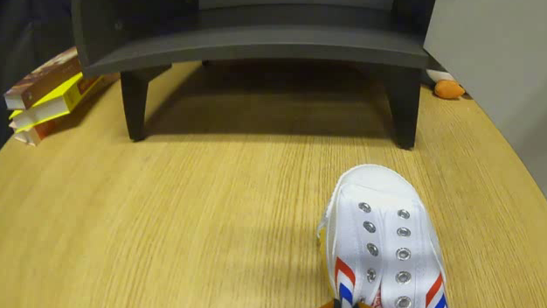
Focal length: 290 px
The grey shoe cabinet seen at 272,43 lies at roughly 24 cm from the camera.
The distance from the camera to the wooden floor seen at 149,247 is 22 cm.
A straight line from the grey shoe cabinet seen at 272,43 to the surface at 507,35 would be 19 cm long.
